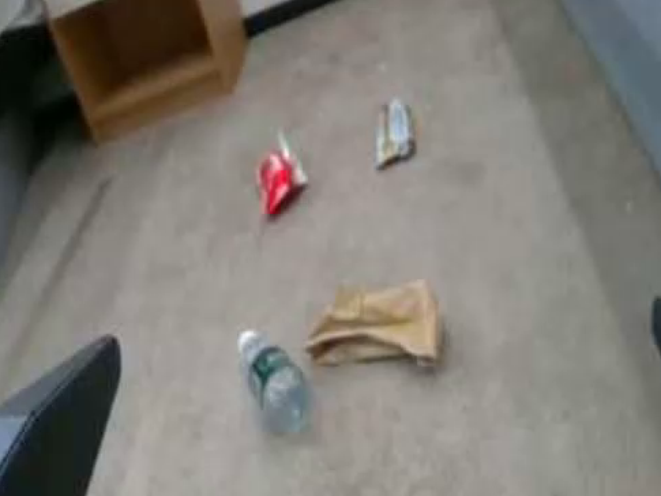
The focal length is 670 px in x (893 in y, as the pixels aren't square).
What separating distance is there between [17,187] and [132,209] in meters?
0.408

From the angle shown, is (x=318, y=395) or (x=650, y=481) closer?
(x=650, y=481)

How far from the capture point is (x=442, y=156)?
3.863 feet

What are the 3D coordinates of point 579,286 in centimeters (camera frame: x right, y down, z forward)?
(31.0, 3.7, 83.6)

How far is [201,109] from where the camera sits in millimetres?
1744

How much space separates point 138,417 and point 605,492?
2.065 ft

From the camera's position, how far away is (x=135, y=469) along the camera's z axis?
2.921 feet

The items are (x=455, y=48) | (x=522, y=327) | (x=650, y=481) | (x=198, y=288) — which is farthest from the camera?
(x=455, y=48)

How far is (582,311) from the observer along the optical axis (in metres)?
0.805

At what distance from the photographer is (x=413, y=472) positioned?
2.392ft

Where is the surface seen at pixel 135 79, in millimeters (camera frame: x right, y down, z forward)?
(-545, -351, 1888)

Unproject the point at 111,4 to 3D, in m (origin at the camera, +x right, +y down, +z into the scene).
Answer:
(-0.639, -0.530, 1.967)

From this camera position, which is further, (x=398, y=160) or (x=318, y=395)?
(x=398, y=160)

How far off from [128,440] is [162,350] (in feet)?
0.490

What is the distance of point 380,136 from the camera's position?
4.239 ft

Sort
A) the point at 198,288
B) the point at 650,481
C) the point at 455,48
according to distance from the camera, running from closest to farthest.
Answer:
the point at 650,481
the point at 198,288
the point at 455,48

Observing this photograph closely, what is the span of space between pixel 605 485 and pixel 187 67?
144.1 cm

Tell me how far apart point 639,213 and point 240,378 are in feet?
1.855

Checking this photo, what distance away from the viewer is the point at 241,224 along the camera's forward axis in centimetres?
125.7

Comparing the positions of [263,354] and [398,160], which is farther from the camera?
[398,160]

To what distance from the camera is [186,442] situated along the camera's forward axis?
89.3 cm

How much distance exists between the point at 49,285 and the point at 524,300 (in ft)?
3.111

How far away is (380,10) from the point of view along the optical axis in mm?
1796
